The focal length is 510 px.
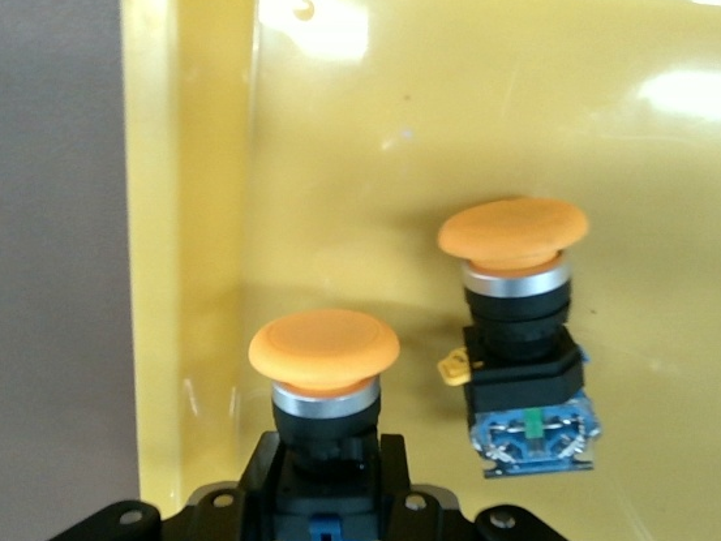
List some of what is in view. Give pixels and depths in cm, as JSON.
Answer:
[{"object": "yellow tray", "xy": [378, 121], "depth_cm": 15.2}, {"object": "yellow button", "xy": [323, 355], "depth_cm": 13.9}]

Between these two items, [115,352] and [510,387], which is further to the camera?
[115,352]

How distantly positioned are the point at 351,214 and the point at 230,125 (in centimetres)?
4.5

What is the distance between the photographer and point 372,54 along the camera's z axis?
0.146 meters

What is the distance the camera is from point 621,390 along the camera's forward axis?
0.170m

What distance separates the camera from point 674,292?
15.8 centimetres

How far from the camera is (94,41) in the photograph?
0.155m

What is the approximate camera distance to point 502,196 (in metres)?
0.155

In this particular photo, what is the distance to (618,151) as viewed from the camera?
147 mm

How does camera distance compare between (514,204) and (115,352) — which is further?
(115,352)

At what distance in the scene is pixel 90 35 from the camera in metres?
0.155

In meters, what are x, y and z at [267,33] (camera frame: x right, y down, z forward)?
(-0.027, -0.069, 0.147)

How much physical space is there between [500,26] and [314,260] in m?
0.088

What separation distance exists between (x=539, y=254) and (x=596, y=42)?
0.062m

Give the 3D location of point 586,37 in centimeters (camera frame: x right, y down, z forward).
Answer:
(6.3, -6.5, 13.9)

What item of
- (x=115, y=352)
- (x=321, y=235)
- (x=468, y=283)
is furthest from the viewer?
(x=115, y=352)

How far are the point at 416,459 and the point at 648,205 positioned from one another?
11.8 centimetres

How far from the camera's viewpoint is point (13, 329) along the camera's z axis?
7.50 inches
